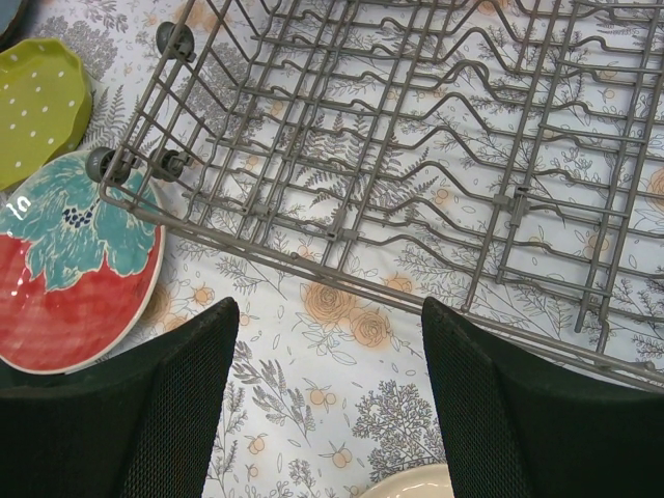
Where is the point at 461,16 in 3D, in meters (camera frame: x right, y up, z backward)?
(0.116, 0.213, -0.362)

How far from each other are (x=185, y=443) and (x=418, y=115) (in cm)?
32.1

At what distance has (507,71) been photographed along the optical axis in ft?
1.108

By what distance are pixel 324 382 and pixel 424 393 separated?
77mm

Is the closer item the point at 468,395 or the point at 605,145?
the point at 468,395

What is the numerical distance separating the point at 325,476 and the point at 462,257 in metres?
0.193

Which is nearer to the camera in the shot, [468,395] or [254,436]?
[468,395]

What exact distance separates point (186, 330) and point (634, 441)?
0.314ft

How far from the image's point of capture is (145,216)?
29.5 centimetres

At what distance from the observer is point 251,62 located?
1.299 feet

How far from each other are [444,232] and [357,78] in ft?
0.543

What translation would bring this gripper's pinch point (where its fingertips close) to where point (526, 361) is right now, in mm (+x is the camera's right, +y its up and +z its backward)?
(43, -4, 62)

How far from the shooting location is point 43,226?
0.417 m

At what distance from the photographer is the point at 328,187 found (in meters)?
0.356

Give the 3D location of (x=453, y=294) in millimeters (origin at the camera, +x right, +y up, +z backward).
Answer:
(92, -31, -308)

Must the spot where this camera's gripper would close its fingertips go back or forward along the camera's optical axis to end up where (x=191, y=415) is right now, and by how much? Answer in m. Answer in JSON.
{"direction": "back", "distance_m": 0.049}

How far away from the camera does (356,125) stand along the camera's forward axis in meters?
0.364

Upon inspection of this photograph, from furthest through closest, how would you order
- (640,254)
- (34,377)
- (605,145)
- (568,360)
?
(34,377), (605,145), (640,254), (568,360)

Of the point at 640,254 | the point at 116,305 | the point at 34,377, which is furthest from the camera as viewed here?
the point at 34,377

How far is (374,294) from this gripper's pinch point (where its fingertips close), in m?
0.178

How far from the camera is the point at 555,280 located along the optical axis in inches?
11.22

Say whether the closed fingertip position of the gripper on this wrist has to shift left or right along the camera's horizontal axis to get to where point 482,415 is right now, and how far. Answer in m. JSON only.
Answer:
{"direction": "right", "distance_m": 0.034}

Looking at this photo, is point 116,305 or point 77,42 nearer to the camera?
point 116,305

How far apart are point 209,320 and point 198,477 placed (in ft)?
0.135

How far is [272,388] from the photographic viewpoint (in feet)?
1.074

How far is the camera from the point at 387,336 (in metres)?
0.313

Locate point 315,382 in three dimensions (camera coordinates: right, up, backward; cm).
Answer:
(-1.3, -10.1, -31.9)
